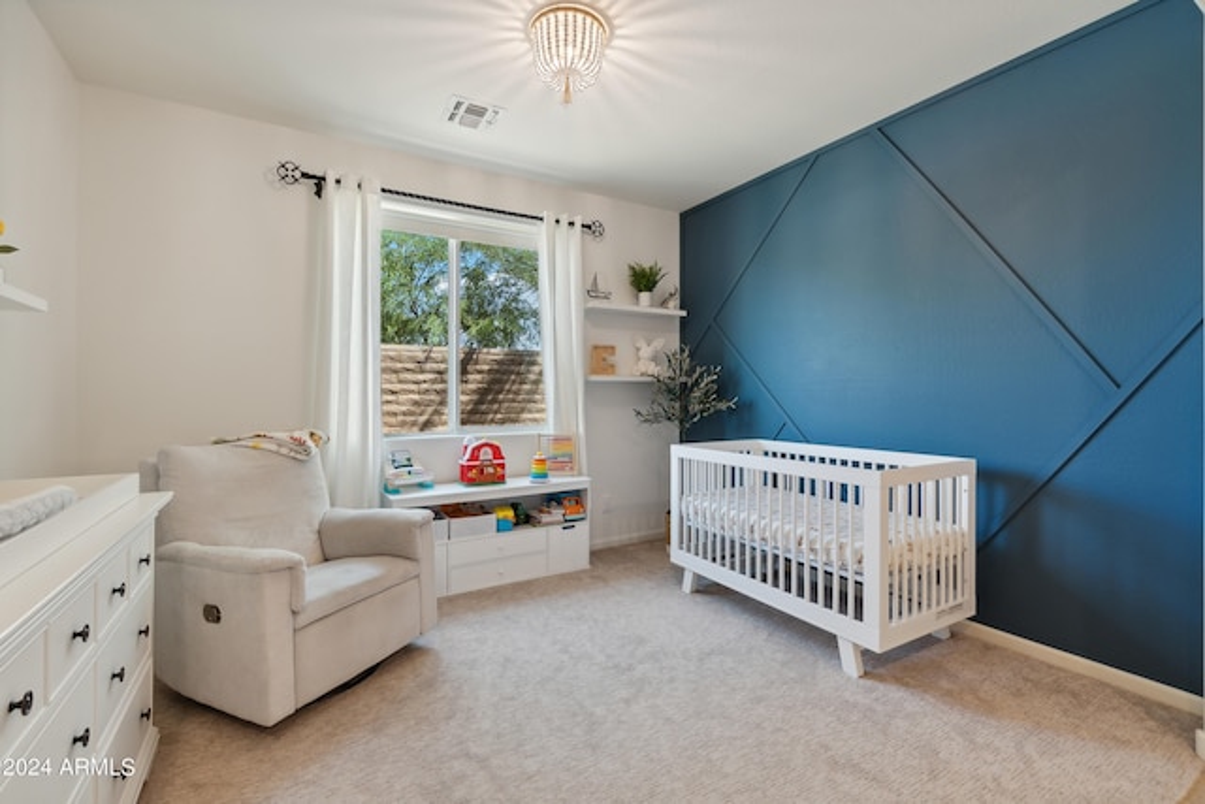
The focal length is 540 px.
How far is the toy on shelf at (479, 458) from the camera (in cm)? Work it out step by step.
Edges: (482, 438), (482, 485)
Physical span ≈ 28.9 cm
Apparent span = 485 − 438 = 47 px
Depth = focal length × physical span ÷ apparent span = 540 × 28.9 ÷ 47 = 332.0 cm
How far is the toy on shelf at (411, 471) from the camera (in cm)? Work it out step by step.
Edges: (384, 477), (433, 477)
Physical span ≈ 28.2 cm
Apparent span = 433 − 384 = 49 px
Depth = focal length × physical span ÷ apparent span = 540 × 28.2 ÷ 49 = 310.8 cm
